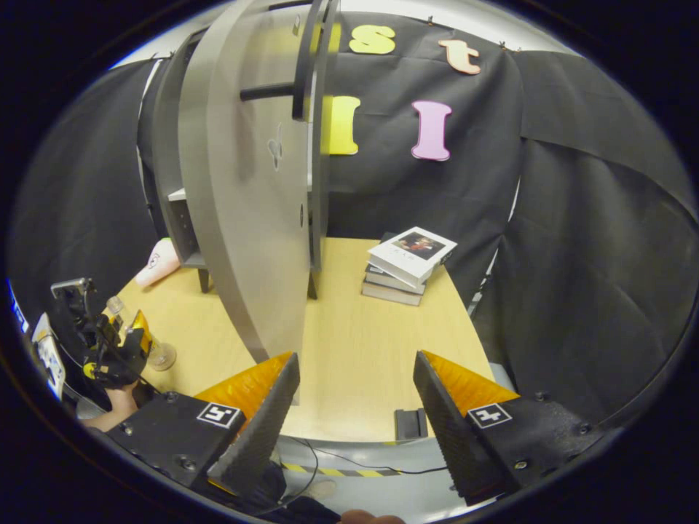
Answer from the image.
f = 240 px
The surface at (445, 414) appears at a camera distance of 7.9 centimetres.
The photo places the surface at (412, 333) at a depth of 49.5 centimetres.
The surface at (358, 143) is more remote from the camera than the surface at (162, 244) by 26.0 centimetres.
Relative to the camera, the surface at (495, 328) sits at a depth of 94.7 centimetres.
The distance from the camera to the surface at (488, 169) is 73.5 centimetres.
